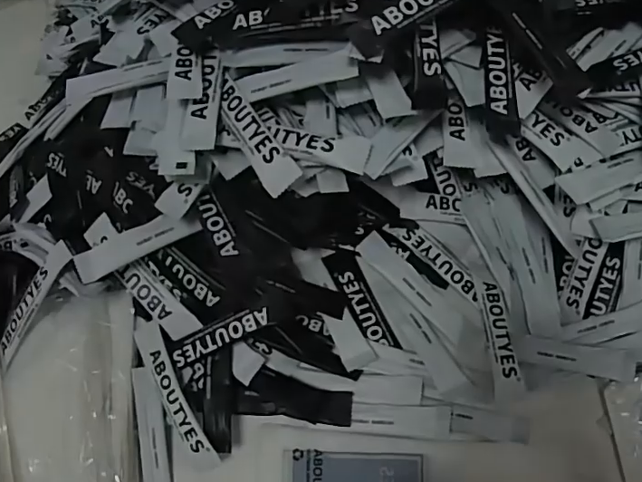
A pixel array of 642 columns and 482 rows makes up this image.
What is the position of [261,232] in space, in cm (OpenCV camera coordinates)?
(-4.5, -0.7, 42.2)

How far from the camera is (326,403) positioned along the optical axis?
0.397 m

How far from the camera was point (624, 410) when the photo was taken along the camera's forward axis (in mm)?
351

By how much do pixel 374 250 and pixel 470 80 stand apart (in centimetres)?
15.9

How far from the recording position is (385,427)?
388 millimetres

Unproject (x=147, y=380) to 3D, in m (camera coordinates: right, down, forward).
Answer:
(-0.140, 0.103, 0.411)

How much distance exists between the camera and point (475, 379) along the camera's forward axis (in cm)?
39.8

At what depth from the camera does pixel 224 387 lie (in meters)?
0.401

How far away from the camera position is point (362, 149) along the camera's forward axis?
0.363 metres

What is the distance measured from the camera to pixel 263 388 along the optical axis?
0.404 m

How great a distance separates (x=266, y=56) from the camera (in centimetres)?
36.6

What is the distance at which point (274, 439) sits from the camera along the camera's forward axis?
399 millimetres

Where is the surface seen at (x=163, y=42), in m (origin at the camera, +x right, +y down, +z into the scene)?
(-0.127, -0.151, 0.399)
